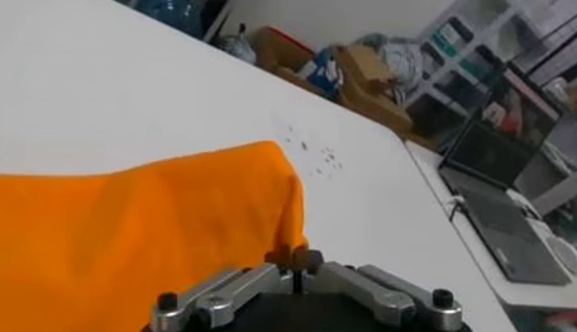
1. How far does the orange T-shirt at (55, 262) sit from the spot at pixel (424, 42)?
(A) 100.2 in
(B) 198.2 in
A
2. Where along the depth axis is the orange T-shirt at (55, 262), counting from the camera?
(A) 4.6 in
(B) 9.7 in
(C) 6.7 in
B
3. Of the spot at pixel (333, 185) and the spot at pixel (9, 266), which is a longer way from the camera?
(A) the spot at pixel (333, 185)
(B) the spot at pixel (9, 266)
A
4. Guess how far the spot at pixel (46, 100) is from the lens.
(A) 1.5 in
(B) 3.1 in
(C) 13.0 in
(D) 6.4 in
C
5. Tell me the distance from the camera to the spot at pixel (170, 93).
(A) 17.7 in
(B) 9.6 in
A
